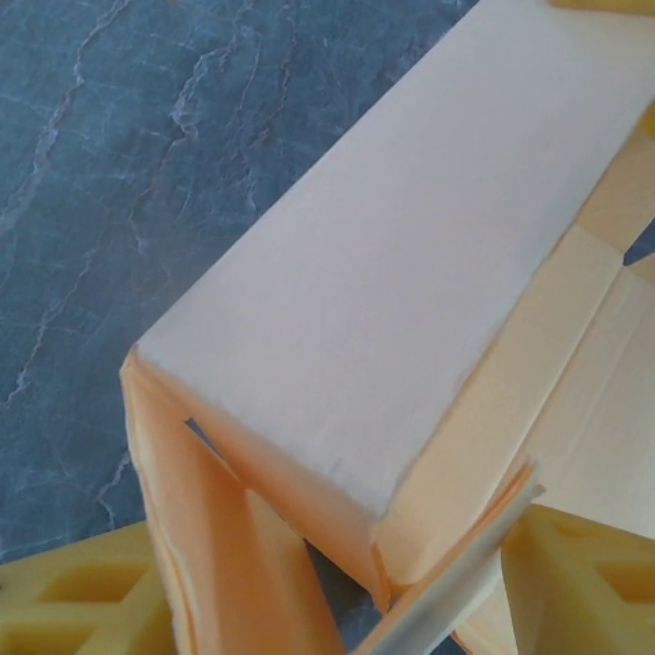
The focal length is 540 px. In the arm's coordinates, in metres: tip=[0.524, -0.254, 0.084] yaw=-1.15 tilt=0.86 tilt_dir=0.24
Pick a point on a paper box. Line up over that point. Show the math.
Paper box: pixel (410, 300)
Spot straight below the gripper: (326, 534)
Offset right in the picture ≈ -0.003 m
Offset up in the picture ≈ 0.024 m
Picture right, in the arm's axes = (cos(yaw), sin(yaw)) = (cos(-1.15), sin(-1.15)) = (0.408, -0.913)
Picture up, in the arm's axes = (-sin(yaw), cos(yaw)) = (0.913, 0.408)
Move = offset right × picture right + offset up × picture up = -0.003 × (0.408, -0.913) + 0.024 × (0.913, 0.408) = (0.021, 0.013) m
Goal = tip + move = (0.524, -0.254) + (0.021, 0.013) = (0.545, -0.241) m
Length of the move = √(0.021² + 0.013²) = 0.025 m
Lined up before moving (within 0.02 m)? 0.025 ≥ 0.02, so no
